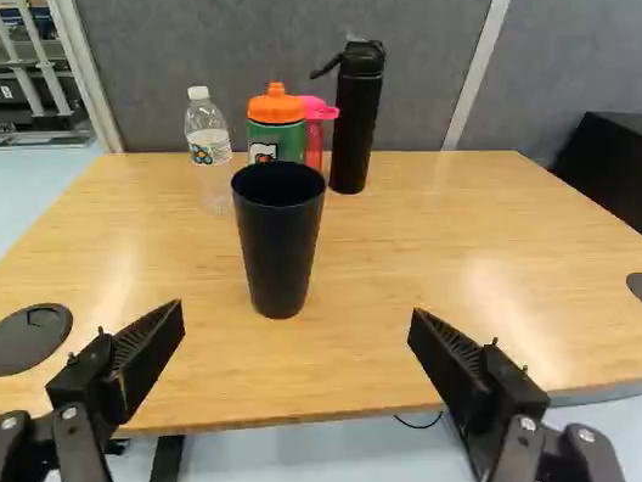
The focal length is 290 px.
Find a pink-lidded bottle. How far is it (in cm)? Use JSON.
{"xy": [317, 112], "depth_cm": 47.4}
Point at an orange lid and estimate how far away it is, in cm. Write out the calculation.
Location: (272, 107)
Opposite edges: (248, 102), (302, 102)
Span in the image = 302 - 248 = 54 px
Real span ~ 6.3 cm
Depth = focal length * real span / span in the image = 290 * 6.3 / 54 = 33.8 cm
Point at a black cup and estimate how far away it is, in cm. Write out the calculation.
Location: (277, 195)
Opposite edges: (275, 162), (296, 311)
Span in the image = sqrt((296 - 275)**2 + (311 - 162)**2) = 150 px
Real span ~ 17.4 cm
Depth = focal length * real span / span in the image = 290 * 17.4 / 150 = 33.6 cm
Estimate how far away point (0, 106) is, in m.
2.347
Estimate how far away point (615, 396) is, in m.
0.929
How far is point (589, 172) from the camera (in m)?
0.742
